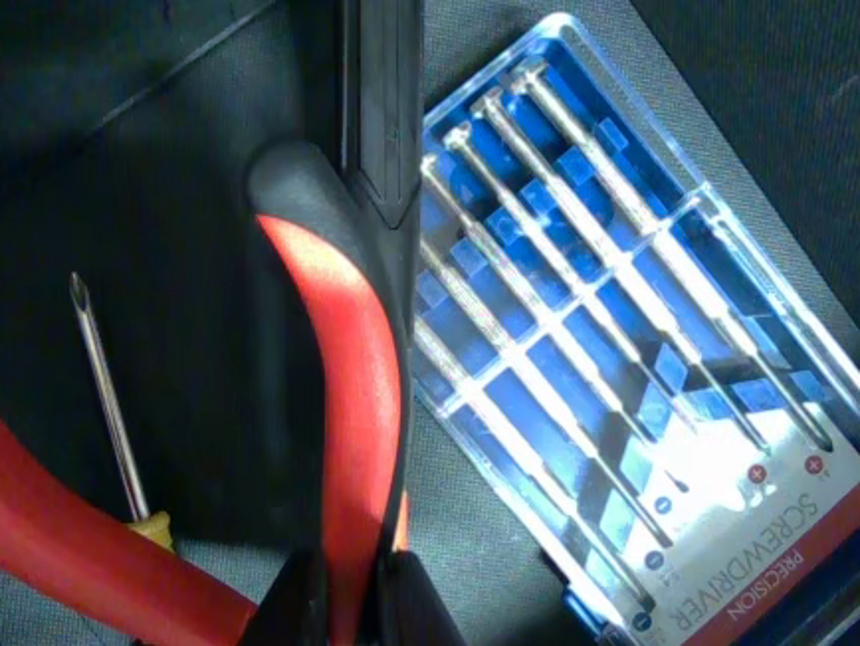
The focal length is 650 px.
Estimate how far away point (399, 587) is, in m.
0.08
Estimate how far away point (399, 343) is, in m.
0.08
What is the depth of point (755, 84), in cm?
12.4
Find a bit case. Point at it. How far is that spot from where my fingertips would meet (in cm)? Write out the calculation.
Where the fingertips would meet: pixel (354, 585), depth ≈ 9.5 cm
Bit case: pixel (658, 407), depth ≈ 13.3 cm
Ahead = object depth - fingertip depth = 13.3 - 9.5 = 3.8 cm
Right of the fingertips ≈ 6.3 cm
Down from the fingertips ≈ -2.3 cm
Straight-line distance = √(ahead² + right² + down²) = √(3.8² + 6.3² + (-2.3)²) = 7.7 cm
